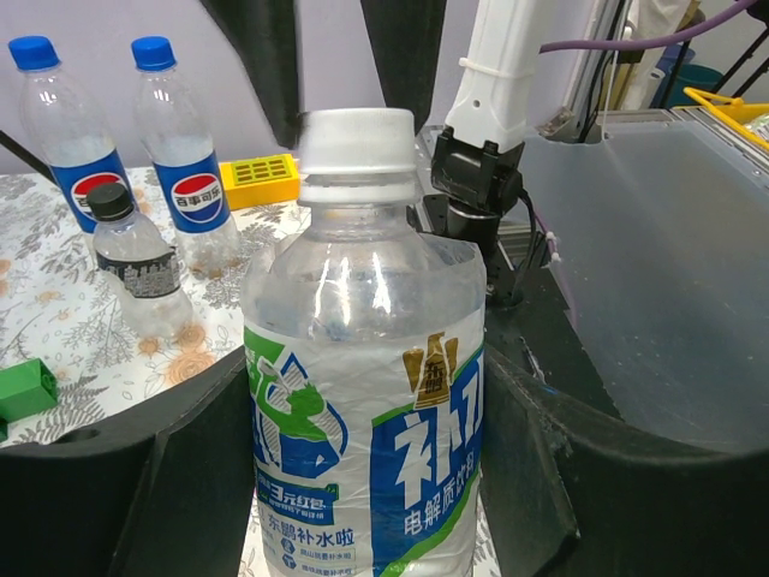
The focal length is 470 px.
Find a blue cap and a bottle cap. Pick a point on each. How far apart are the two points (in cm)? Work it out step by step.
Blue cap: pixel (33, 53), depth ≈ 36.4 cm
Bottle cap: pixel (111, 201), depth ≈ 35.5 cm
Gap in the image plane ≈ 13.5 cm
Depth gap = 36.4 - 35.5 = 0.9 cm
Distance = √(gap in the image plane² + depth gap²) = √(13.5² + 0.9²) = 13.5 cm
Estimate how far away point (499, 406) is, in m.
0.111
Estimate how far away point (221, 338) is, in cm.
46.2
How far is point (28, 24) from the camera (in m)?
0.577
